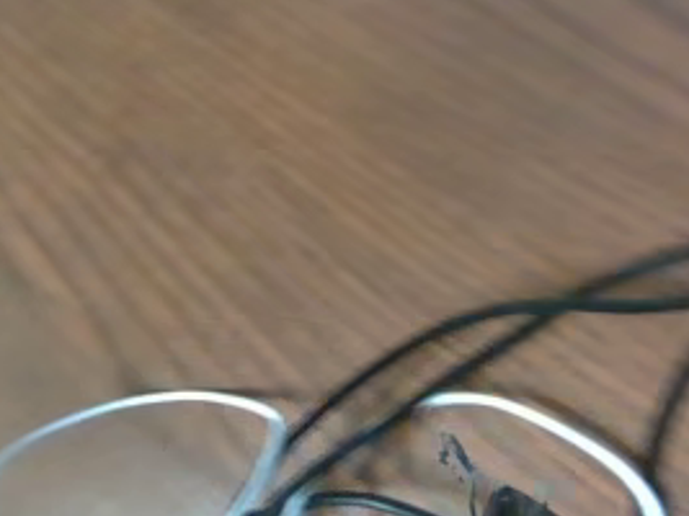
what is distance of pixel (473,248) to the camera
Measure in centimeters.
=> Somewhere near 30.6 centimeters.
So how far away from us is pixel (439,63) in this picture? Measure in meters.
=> That's 0.328 meters.
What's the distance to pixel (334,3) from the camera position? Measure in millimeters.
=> I'd say 349 millimeters.
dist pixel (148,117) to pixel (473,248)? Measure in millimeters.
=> Roughly 152 millimeters in a straight line.
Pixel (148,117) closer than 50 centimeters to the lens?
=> yes
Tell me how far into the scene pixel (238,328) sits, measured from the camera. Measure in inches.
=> Maybe 12.7 inches.
